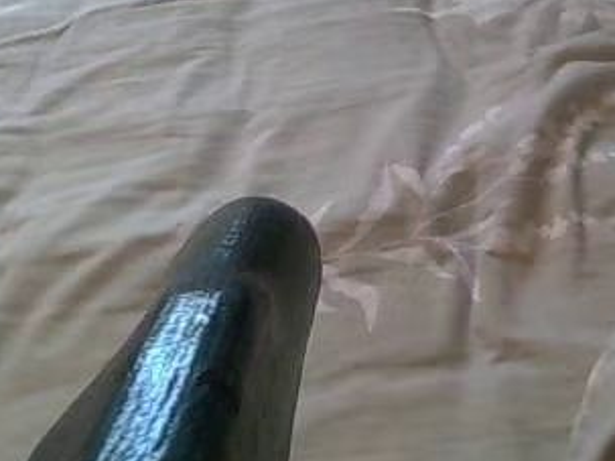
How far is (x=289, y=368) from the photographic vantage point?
8.9cm

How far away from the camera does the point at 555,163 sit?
1.432 ft

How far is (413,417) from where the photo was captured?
372mm

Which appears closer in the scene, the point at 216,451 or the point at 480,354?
the point at 216,451

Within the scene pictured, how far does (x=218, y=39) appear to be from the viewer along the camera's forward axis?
580 mm

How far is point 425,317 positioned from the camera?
402mm

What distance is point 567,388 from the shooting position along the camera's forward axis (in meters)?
0.359

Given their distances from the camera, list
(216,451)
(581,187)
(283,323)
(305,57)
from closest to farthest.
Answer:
(216,451)
(283,323)
(581,187)
(305,57)

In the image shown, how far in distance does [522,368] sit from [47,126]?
0.356 meters

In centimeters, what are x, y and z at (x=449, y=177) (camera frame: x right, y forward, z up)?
(7.9, 44.8, 2.9)

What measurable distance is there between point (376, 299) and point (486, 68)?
17.8 centimetres

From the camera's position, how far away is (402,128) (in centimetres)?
48.3

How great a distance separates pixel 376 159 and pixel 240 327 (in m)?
0.406

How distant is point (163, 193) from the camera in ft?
1.638

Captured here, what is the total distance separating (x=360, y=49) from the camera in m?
0.541

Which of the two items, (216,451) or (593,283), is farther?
(593,283)

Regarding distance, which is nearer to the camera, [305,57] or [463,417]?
[463,417]

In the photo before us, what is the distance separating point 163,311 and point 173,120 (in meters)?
0.474

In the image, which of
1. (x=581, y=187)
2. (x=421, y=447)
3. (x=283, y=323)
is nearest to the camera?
(x=283, y=323)

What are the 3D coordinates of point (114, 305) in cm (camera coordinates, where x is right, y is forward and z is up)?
(-10.1, 45.7, -4.0)

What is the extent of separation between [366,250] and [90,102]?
24.1 centimetres

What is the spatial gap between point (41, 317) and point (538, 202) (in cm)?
27.4

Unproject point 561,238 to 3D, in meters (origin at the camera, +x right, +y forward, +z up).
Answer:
(0.131, 0.408, -0.005)
